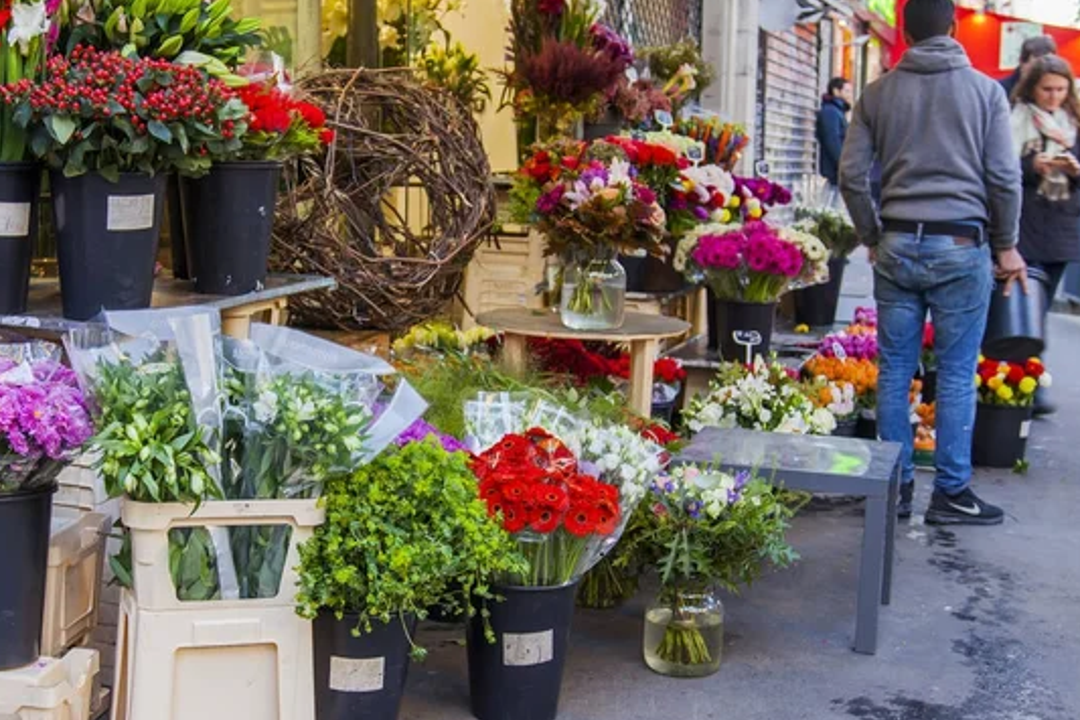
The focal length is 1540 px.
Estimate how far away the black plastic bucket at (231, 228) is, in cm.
442.6
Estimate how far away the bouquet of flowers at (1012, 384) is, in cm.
746.1
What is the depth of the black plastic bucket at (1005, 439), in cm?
749.2
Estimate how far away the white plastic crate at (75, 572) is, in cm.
383.0
